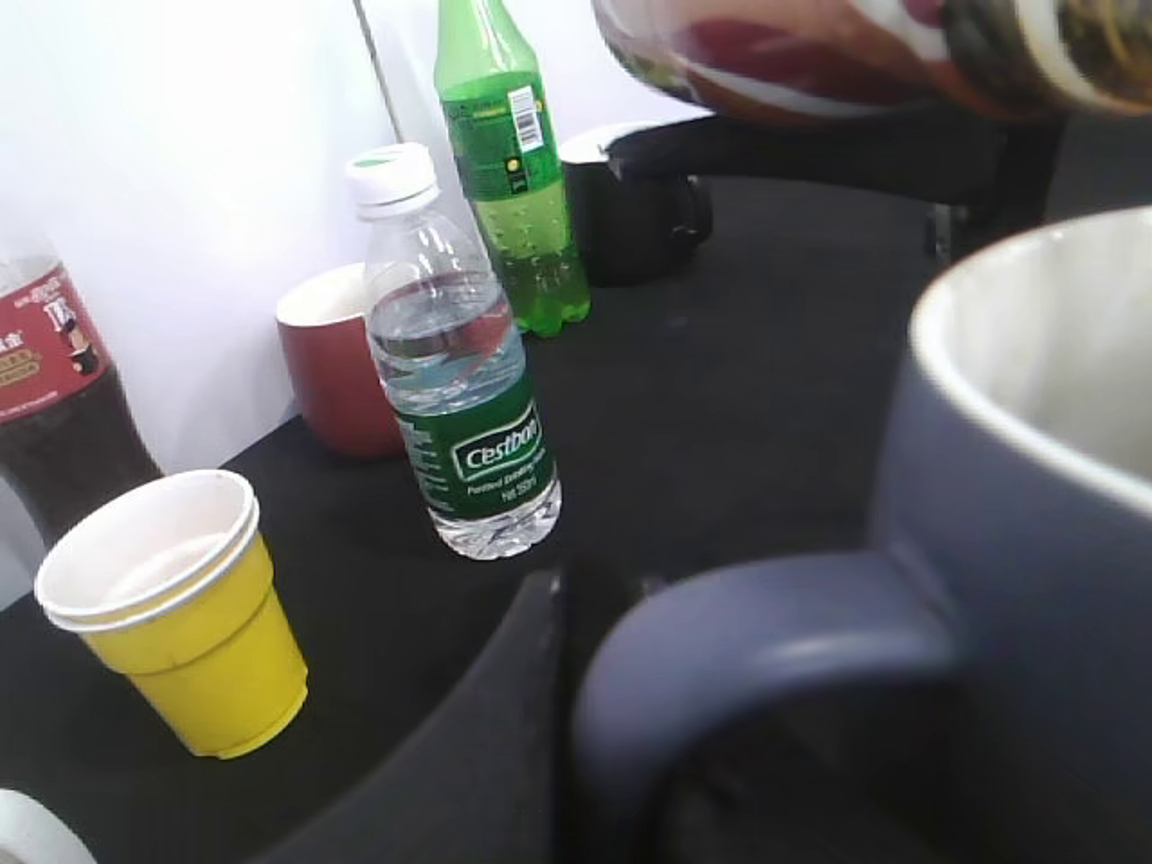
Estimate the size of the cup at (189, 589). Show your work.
Real span ≈ 9.7 cm
Endpoints: (102, 508), (305, 697)
Span in pixels = √((305 − 102)² + (697 − 508)²) = 277 px
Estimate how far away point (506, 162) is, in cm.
50.2
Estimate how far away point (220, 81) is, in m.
0.471
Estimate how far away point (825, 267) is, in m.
0.545
